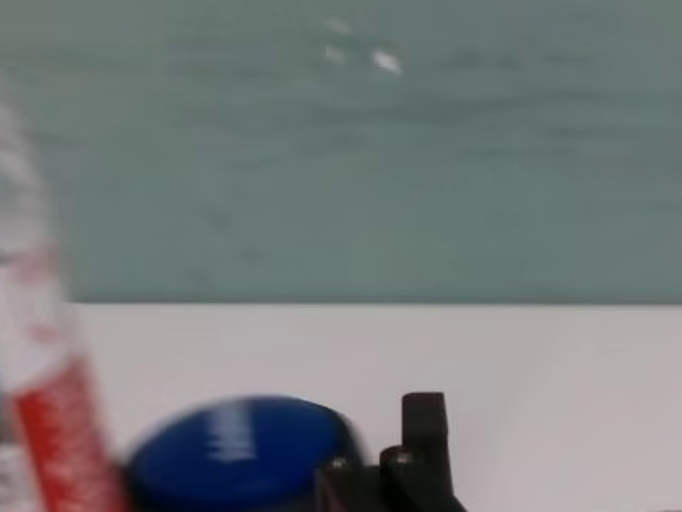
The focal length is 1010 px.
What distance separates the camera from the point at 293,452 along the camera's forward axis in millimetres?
306

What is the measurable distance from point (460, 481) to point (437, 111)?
0.199 meters

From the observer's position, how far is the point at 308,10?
49.0cm

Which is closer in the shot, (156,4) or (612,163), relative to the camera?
(612,163)

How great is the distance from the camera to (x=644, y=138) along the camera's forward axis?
455mm

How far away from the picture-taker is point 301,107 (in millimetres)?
508

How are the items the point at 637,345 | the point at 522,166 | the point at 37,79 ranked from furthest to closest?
the point at 37,79 > the point at 522,166 > the point at 637,345

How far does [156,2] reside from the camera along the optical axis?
1.694 feet

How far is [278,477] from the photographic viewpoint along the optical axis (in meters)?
0.295

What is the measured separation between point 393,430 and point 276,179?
0.179m

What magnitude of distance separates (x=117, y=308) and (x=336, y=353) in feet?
0.529

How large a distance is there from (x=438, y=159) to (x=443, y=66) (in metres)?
0.045

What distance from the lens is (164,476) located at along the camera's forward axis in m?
0.306

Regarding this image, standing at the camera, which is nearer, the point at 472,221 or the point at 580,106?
the point at 580,106

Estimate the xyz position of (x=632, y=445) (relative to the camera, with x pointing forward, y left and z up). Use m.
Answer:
(0.357, -0.104, -0.068)

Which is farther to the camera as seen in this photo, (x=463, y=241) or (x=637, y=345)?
(x=463, y=241)

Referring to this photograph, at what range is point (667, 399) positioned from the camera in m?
0.388

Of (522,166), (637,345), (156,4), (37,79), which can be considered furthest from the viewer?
(37,79)

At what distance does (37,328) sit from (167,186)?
0.314m

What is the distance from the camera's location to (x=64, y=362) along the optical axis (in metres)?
0.249

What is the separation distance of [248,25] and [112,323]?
6.88 inches

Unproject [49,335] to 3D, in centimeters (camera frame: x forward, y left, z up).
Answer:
(24.4, 6.9, -1.9)

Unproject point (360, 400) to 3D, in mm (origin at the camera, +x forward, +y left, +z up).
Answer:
(421, -8, -60)
